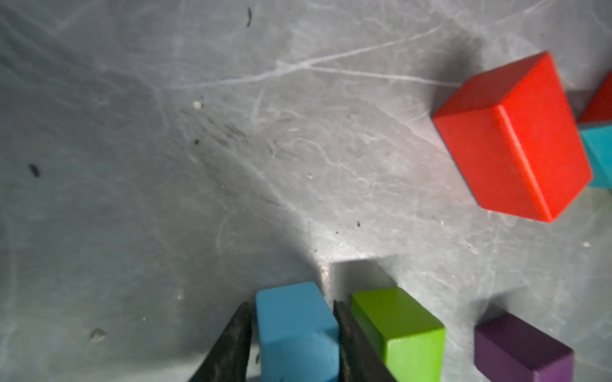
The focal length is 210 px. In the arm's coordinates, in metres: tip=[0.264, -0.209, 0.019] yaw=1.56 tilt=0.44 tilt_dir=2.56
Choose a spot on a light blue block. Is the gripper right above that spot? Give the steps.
Light blue block: at (296, 320)
Going straight down, the gripper lands at: (299, 312)
Error right in the picture ≈ -0.005 m
Error up in the picture ≈ 0.008 m (as if seen from straight overhead; perspective puts the point's pixel below the landing spot)
Picture right, in the arm's axes = (cos(yaw), sin(yaw)) = (cos(1.56), sin(1.56)) = (0.011, 1.000)
Picture up, in the arm's axes = (-sin(yaw), cos(yaw)) = (-1.000, 0.011)
Move = error right × picture right + error up × picture up = -0.005 × (0.011, 1.000) + 0.008 × (-1.000, 0.011) = (-0.008, -0.005) m
New position = tip + move = (0.264, -0.209) + (-0.008, -0.005) = (0.256, -0.214) m
Distance to move = √((-0.008)² + (-0.005)²) = 0.009 m
Lined up (within 0.02 m)? 0.009 < 0.02, so yes
